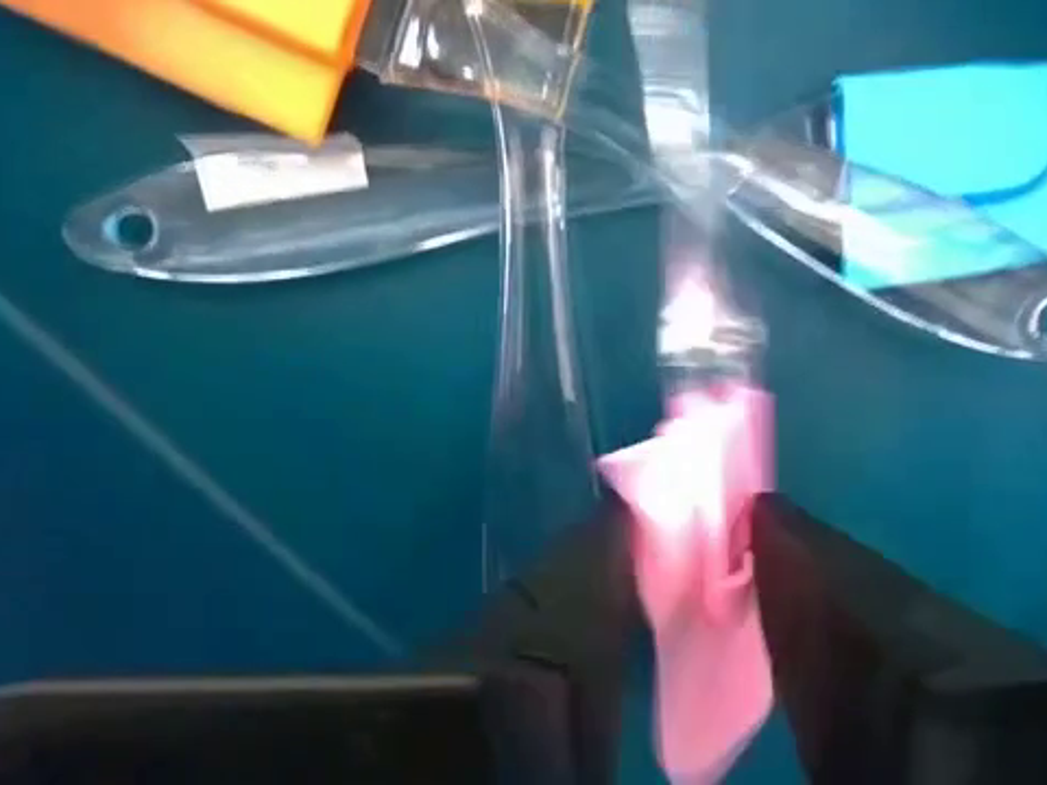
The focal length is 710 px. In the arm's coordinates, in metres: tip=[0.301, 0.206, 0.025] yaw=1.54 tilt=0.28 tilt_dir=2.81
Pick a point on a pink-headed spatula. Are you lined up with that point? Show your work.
Pink-headed spatula: pixel (701, 513)
Going straight down, the gripper lands at: (692, 522)
Gap right in the image ≈ 0.001 m
Gap up in the image ≈ 0.001 m
Image right, in the arm's axes = (cos(yaw), sin(yaw)) = (cos(1.54), sin(1.54)) = (0.031, 1.000)
Image up, in the arm's axes = (-sin(yaw), cos(yaw)) = (-1.000, 0.031)
Move = gap right × image right + gap up × image up = 0.001 × (0.031, 1.000) + 0.001 × (-1.000, 0.031) = (-0.001, 0.001) m
Goal = tip + move = (0.301, 0.206) + (-0.001, 0.001) = (0.300, 0.207) m
Length of the move = √((-0.001)² + 0.001²) = 0.001 m
Lined up (within 0.02 m)? 0.001 < 0.02, so yes
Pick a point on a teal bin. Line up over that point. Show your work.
Teal bin: pixel (121, 480)
Going straight down, the gripper lands at: (692, 522)
Gap right in the image ≈ -0.089 m
Gap up in the image ≈ 0.006 m
Image right, in the arm's axes = (cos(yaw), sin(yaw)) = (cos(1.54), sin(1.54)) = (0.031, 1.000)
Image up, in the arm's axes = (-sin(yaw), cos(yaw)) = (-1.000, 0.031)
Move = gap right × image right + gap up × image up = -0.089 × (0.031, 1.000) + 0.006 × (-1.000, 0.031) = (-0.009, -0.089) m
Goal = tip + move = (0.301, 0.206) + (-0.009, -0.089) = (0.292, 0.117) m
Length of the move = √((-0.009)² + (-0.089)²) = 0.089 m
Lined up to begin with (within 0.02 m)? 0.089 ≥ 0.02, so no
